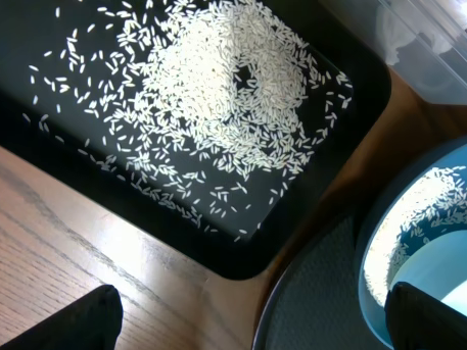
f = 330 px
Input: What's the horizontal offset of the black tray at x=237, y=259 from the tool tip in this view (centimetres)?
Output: 1.4 cm to the left, approximately.
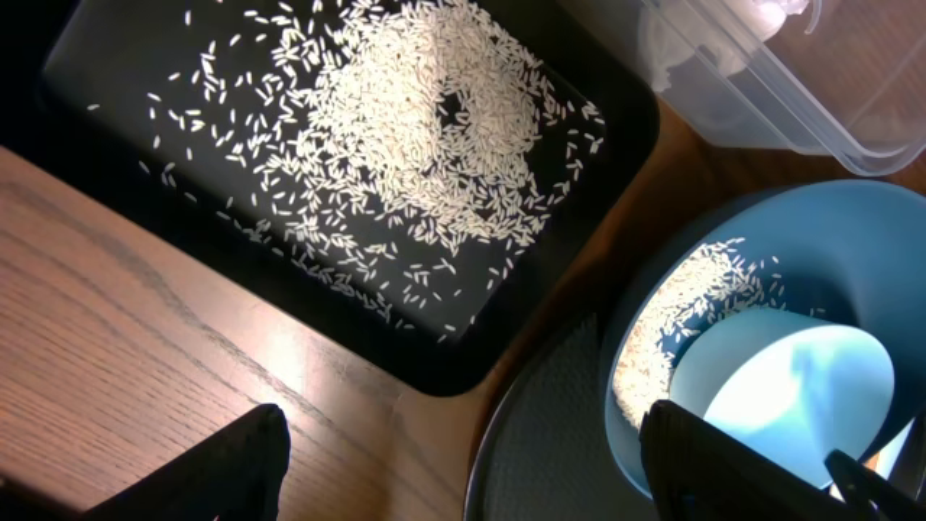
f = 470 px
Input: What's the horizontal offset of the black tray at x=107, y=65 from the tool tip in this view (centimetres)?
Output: 17.8 cm to the left, approximately.
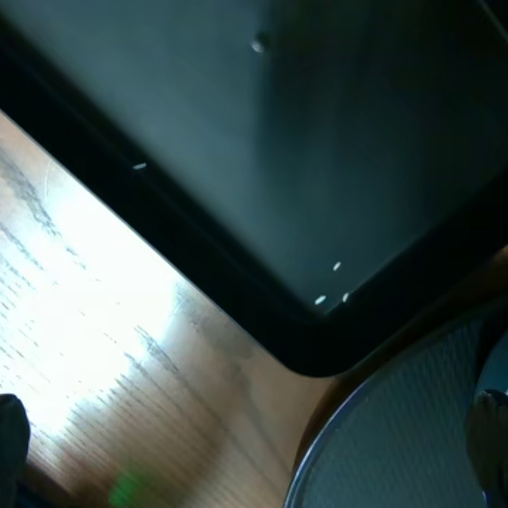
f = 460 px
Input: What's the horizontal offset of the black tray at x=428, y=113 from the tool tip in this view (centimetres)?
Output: 8.8 cm to the right, approximately.
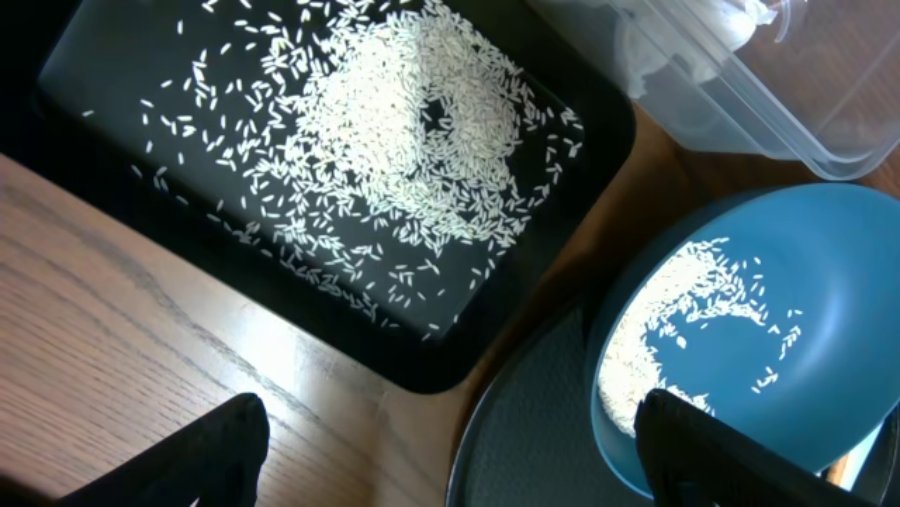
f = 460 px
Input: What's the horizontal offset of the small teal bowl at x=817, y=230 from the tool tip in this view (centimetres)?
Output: 21.2 cm to the right, approximately.
